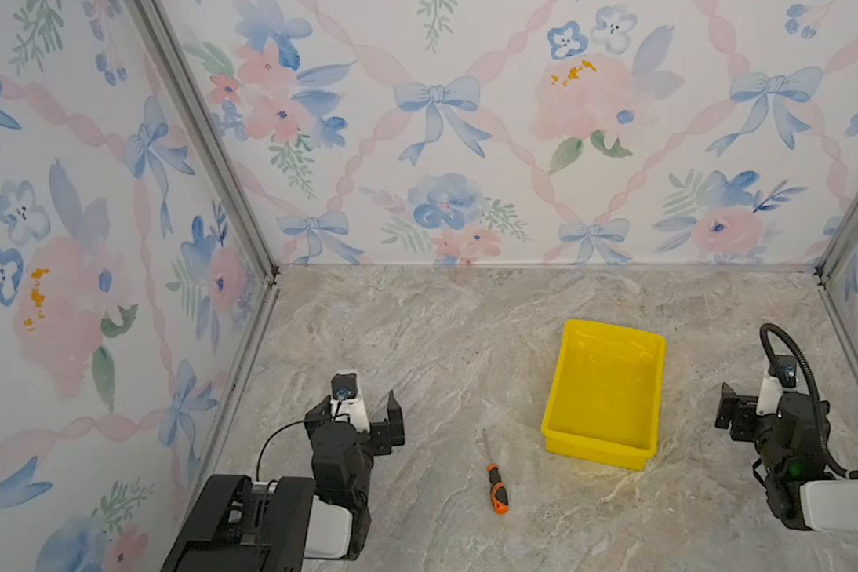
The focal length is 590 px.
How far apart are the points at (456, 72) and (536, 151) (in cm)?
19.6
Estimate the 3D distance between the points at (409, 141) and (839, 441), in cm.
89.6
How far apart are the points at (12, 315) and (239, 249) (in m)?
0.577
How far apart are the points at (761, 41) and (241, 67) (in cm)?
81.7
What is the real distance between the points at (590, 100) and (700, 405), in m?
0.553
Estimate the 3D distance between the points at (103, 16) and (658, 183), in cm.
89.1
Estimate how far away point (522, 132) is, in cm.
102.9
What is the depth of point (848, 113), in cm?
99.4
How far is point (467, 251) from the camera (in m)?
1.234
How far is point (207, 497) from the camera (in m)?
0.509
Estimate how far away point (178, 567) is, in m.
0.460
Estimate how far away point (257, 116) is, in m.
0.993
